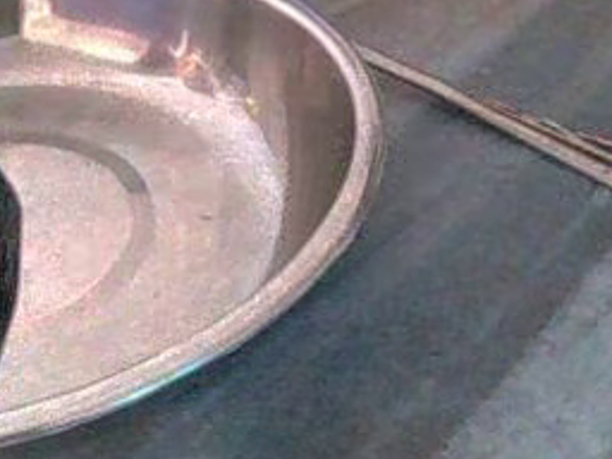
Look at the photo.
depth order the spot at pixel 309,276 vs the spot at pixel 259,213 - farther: The spot at pixel 259,213
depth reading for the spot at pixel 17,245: 10 centimetres
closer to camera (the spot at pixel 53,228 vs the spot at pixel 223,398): The spot at pixel 223,398
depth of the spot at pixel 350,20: 28 centimetres
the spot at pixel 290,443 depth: 17 centimetres
